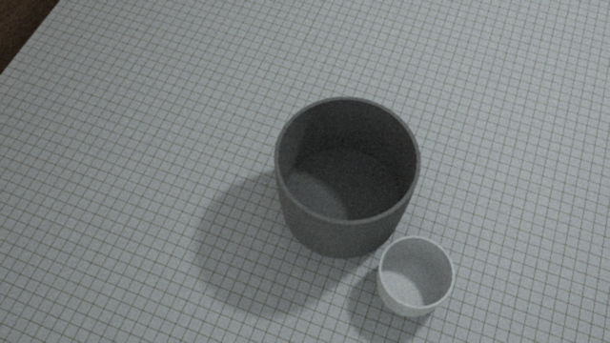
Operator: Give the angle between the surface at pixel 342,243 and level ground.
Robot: 88°
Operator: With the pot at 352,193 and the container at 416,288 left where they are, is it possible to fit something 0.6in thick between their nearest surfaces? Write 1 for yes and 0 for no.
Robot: 0
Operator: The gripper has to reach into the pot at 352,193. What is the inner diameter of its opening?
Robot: 3.7in
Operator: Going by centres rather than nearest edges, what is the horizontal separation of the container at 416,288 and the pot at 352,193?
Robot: 3.3in
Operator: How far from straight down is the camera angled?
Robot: 28°
